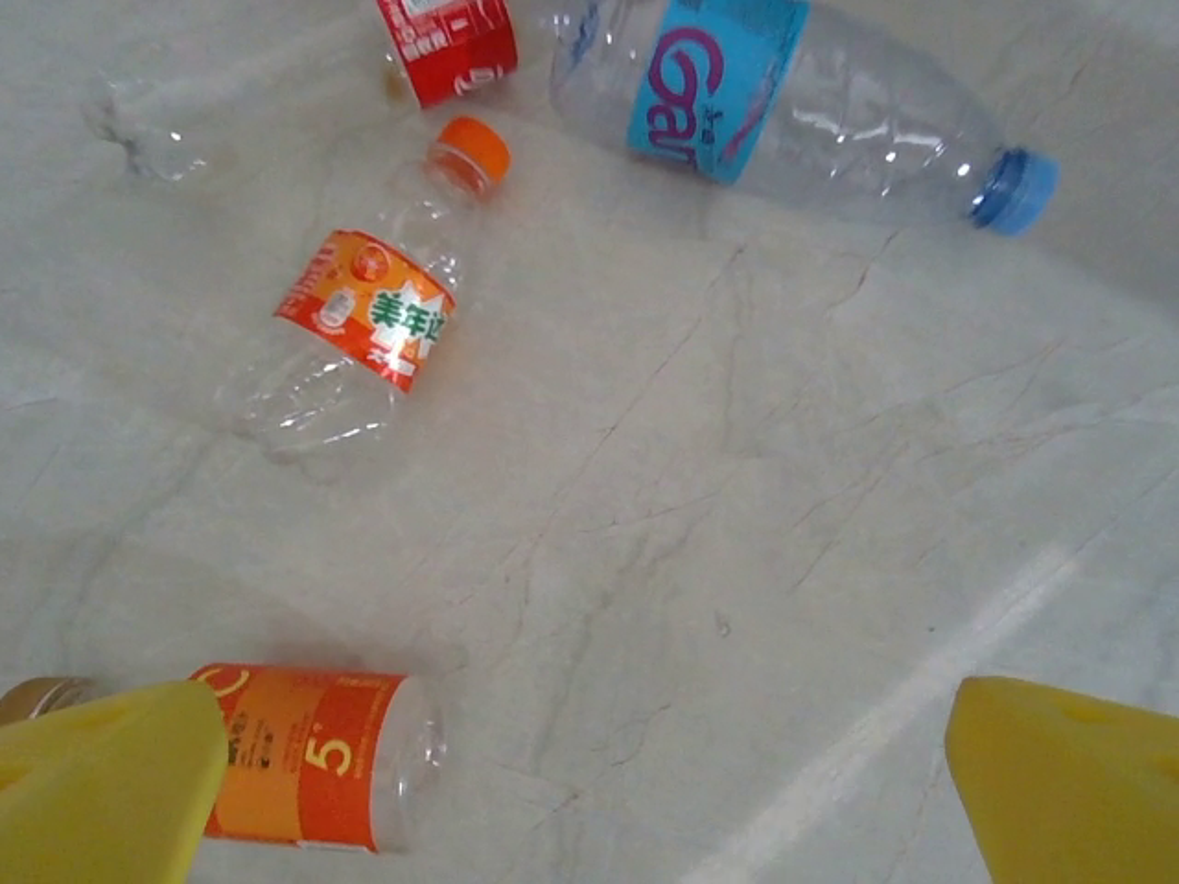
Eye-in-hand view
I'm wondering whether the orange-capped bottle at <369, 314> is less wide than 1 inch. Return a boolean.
False
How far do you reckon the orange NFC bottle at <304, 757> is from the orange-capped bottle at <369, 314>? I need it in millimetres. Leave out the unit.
149
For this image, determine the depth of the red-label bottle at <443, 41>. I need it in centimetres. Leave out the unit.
27.6
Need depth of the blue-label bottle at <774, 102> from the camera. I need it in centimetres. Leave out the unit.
25.4
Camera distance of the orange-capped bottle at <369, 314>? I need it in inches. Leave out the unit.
10.1
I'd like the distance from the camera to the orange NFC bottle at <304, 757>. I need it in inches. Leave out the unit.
9.0
